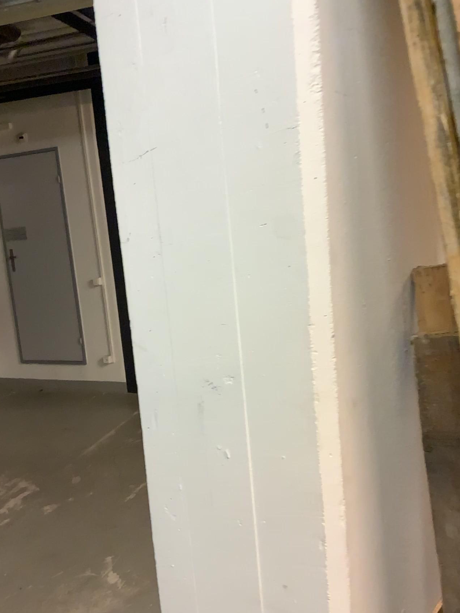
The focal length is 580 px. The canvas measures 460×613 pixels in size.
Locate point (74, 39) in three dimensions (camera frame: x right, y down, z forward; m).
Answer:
(-1.01, -1.74, 3.81)

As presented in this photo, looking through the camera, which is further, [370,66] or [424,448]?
[424,448]

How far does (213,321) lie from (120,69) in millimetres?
418

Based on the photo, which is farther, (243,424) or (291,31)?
(243,424)

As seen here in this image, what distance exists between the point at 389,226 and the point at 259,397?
0.32 m

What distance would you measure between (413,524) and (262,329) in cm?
49

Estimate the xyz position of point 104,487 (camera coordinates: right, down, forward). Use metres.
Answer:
(-0.78, 1.13, 3.62)

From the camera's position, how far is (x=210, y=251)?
842 mm

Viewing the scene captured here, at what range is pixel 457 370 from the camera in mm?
859

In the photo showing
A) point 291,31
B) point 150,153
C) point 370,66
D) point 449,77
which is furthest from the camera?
point 150,153

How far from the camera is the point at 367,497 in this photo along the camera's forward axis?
2.78ft

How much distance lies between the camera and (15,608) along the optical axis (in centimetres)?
250

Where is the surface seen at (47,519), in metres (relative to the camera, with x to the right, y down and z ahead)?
(-1.03, 1.20, 3.27)

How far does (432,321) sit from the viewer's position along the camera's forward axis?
908mm

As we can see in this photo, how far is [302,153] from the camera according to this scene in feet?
2.36

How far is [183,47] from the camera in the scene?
81cm

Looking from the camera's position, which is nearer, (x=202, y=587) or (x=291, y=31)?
(x=291, y=31)

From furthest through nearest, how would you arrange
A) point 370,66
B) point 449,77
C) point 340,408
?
1. point 370,66
2. point 340,408
3. point 449,77

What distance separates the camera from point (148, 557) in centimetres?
278

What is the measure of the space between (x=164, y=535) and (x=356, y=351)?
498 mm

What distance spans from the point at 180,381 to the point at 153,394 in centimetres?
7

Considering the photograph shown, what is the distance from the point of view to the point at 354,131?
0.79 m

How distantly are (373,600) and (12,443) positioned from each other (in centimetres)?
416
